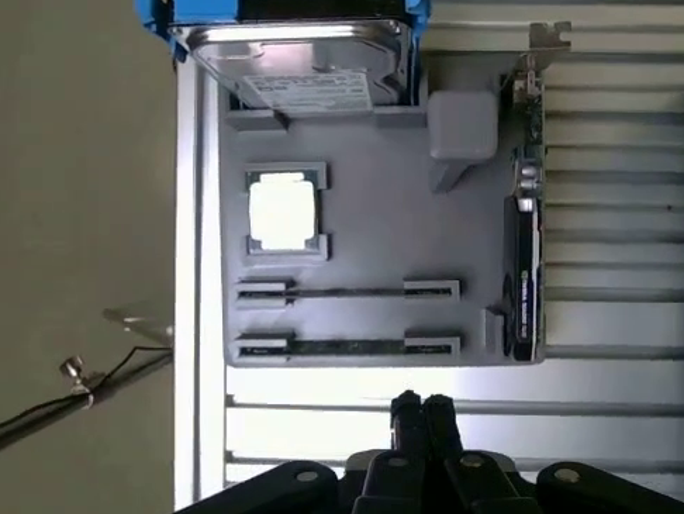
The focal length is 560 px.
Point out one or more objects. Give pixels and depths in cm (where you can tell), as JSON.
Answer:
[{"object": "hard drive", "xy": [297, 48], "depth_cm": 24.3}, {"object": "cable", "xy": [28, 407]}, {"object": "grey holder", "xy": [351, 244], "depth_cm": 37.1}, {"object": "upright expansion card", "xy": [522, 244], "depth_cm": 28.9}, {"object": "square silver CPU", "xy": [285, 210], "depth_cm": 36.2}]

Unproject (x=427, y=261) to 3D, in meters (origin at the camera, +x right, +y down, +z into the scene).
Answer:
(0.057, 0.003, 0.364)

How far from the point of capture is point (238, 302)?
0.355 meters

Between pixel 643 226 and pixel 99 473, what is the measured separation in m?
1.330

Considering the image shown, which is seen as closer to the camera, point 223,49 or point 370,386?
point 223,49

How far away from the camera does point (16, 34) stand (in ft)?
4.326

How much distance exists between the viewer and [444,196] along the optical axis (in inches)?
14.31

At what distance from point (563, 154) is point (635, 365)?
151 millimetres

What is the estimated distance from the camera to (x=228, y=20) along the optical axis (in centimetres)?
22.5

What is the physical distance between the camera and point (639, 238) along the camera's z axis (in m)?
0.358

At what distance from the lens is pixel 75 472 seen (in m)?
1.318

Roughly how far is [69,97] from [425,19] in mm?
1284

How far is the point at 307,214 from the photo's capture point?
361 mm

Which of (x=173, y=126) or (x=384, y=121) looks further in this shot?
(x=173, y=126)

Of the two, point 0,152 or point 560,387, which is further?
point 0,152

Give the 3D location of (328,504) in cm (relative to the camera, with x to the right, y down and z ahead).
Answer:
(-0.2, 4.5, 10.1)

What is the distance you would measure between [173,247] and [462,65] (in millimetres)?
1013

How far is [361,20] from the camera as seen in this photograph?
0.225 m
